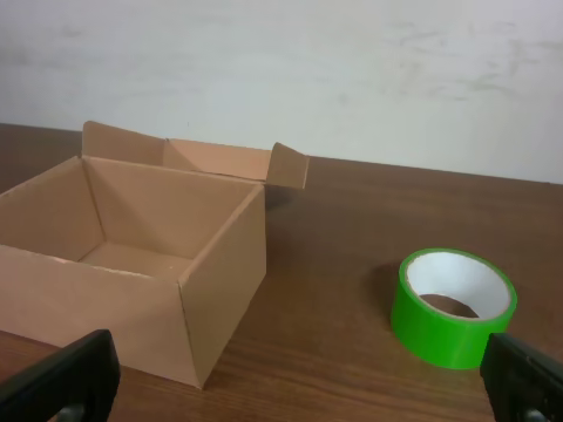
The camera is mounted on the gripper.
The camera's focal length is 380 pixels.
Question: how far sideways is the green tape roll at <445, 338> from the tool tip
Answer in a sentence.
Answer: The off-center distance of the green tape roll at <445, 338> from the gripper centerline is 103 mm right.

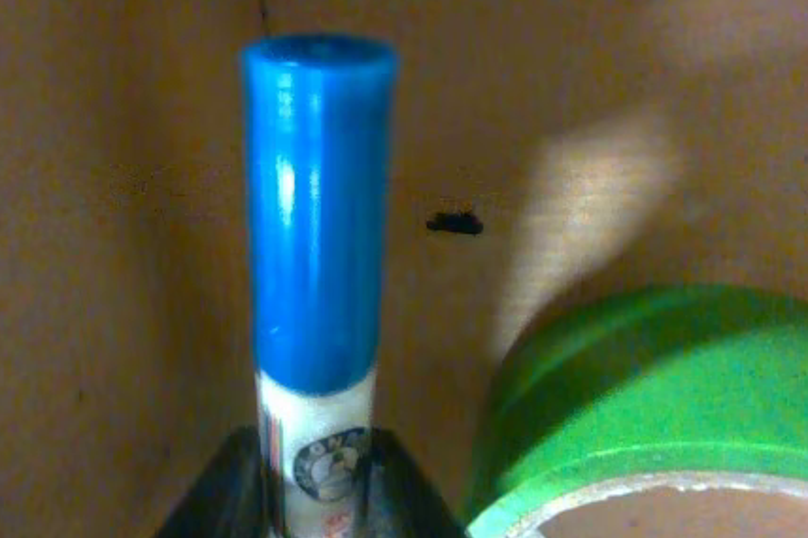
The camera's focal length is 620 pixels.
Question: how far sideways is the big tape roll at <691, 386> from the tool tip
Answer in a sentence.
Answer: The off-center distance of the big tape roll at <691, 386> from the gripper centerline is 58 mm right.

